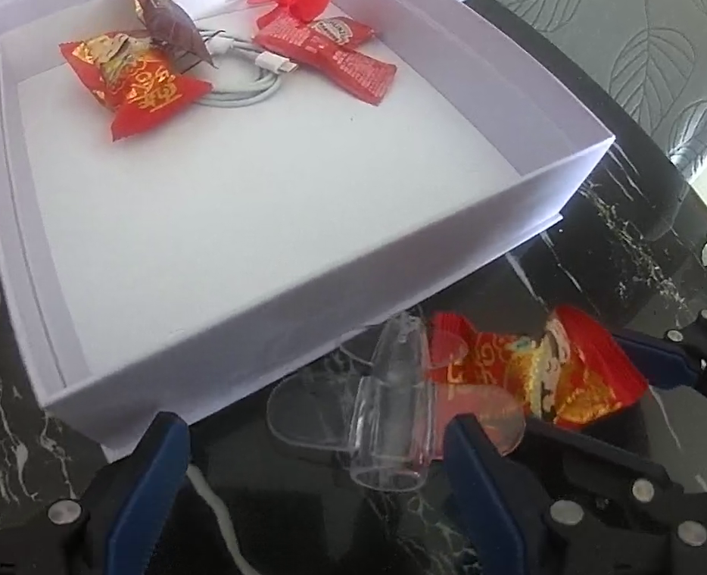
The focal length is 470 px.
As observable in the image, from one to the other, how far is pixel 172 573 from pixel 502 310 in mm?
158

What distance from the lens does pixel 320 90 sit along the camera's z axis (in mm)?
226

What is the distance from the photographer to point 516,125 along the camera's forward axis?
21.2cm

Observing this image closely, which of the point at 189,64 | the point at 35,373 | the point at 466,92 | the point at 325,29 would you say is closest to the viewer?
the point at 35,373

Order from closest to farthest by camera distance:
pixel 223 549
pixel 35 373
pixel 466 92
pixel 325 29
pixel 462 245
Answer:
pixel 35 373 → pixel 223 549 → pixel 462 245 → pixel 466 92 → pixel 325 29

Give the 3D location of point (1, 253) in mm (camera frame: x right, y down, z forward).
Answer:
(-90, -9, 95)

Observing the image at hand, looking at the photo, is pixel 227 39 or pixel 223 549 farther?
pixel 227 39

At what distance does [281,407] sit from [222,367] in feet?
0.124

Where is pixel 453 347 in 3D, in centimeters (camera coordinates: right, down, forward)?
(3.5, 2.0, 15.7)

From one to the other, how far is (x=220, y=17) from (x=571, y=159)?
226mm

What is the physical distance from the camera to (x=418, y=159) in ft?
0.706

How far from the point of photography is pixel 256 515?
5.17 inches

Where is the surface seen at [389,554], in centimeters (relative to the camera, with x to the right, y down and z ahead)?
(1.3, 8.6, 13.3)

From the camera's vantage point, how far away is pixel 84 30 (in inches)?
7.91

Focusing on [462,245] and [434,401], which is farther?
[462,245]

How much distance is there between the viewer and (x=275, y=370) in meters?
0.151

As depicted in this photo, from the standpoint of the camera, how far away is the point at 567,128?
0.187m

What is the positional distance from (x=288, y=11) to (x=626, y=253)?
0.231m

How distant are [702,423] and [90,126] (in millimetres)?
338

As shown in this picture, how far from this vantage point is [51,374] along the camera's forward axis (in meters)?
0.094

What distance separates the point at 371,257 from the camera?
0.383ft

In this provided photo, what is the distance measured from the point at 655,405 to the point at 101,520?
0.715ft

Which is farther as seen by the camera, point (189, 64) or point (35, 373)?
point (189, 64)
